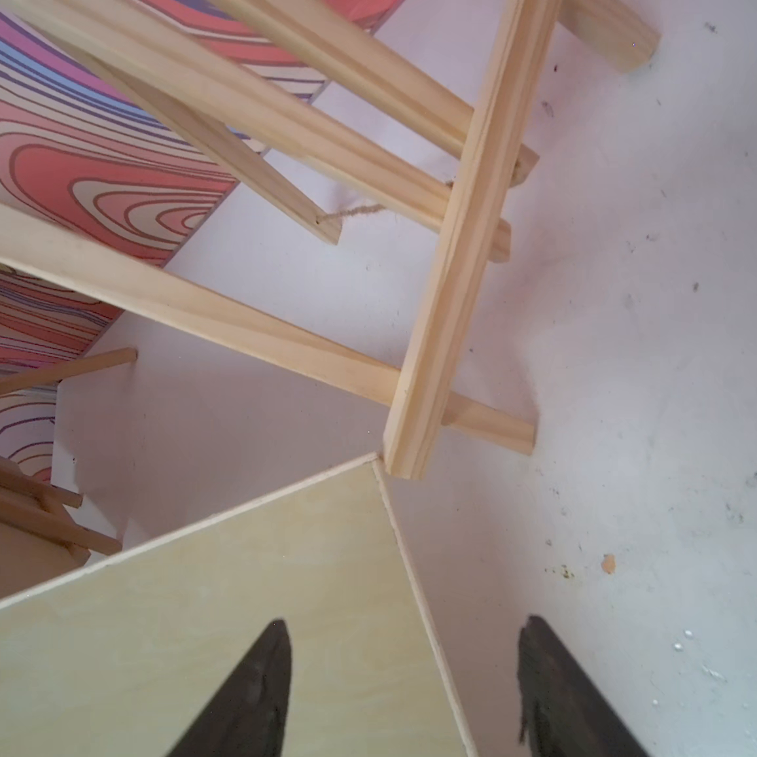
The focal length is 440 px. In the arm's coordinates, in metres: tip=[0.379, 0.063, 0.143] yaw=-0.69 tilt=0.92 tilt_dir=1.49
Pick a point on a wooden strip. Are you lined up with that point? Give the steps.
Wooden strip: pixel (427, 347)
Where the gripper would land if it went straight down: (588, 576)
Offset right in the picture ≈ -0.022 m
Offset up in the picture ≈ 0.079 m
Picture right, in the arm's axes = (cos(yaw), sin(yaw)) = (cos(-0.69), sin(-0.69)) = (0.771, -0.637)
Picture up, in the arm's axes = (-sin(yaw), cos(yaw)) = (0.637, 0.771)
Move = offset right * picture right + offset up * picture up = -0.022 * (0.771, -0.637) + 0.079 * (0.637, 0.771) = (0.033, 0.075) m
New position = tip + move = (0.379, 0.063) + (0.033, 0.075) = (0.412, 0.138) m
Distance to move = sqrt(0.033^2 + 0.075^2) = 0.082 m
Lined up (within 0.02 m)? 0.082 >= 0.02, so no
